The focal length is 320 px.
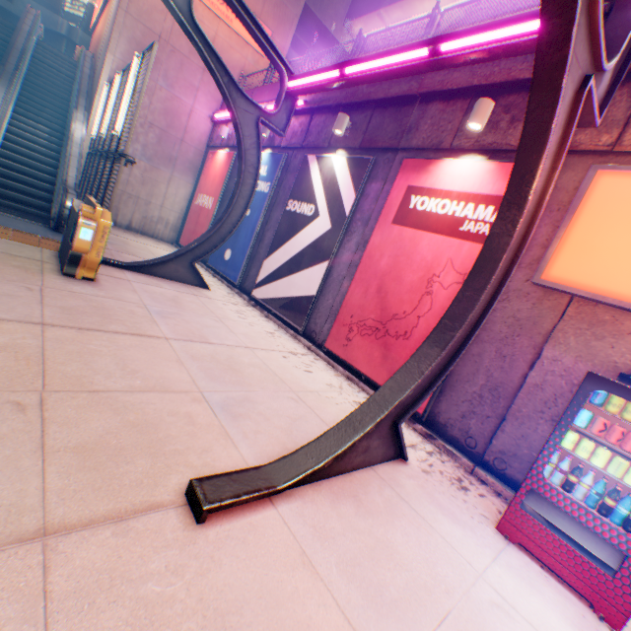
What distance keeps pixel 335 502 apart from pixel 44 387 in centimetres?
288

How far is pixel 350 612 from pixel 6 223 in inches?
400

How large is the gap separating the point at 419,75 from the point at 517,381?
6229mm

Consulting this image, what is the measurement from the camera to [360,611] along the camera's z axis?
2.09m

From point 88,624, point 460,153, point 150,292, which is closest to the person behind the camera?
point 88,624

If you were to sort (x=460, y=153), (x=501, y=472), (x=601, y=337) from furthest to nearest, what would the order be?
(x=460, y=153) → (x=501, y=472) → (x=601, y=337)

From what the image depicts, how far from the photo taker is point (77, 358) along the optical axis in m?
3.51

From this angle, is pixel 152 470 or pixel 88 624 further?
pixel 152 470

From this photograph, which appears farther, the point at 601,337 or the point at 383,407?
the point at 601,337

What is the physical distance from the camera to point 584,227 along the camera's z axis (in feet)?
13.4

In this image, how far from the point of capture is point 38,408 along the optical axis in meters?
2.63

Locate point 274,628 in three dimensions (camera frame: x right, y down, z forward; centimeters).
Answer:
(-23, 179, 180)

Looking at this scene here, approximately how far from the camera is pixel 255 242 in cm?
1025

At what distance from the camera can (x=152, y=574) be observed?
1.82 m

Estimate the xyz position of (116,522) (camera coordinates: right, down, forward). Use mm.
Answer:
(-1269, 1320, 2016)

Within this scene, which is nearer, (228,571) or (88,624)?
(88,624)

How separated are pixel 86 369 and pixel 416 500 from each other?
12.7 feet

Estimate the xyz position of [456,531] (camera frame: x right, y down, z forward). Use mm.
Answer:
(1462, 2236, 3260)

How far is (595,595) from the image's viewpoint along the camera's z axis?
9.68 feet

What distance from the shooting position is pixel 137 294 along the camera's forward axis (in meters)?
6.36

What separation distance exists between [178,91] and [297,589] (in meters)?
16.7

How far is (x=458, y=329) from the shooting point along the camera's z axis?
12.1 ft

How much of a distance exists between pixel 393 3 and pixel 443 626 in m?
20.5
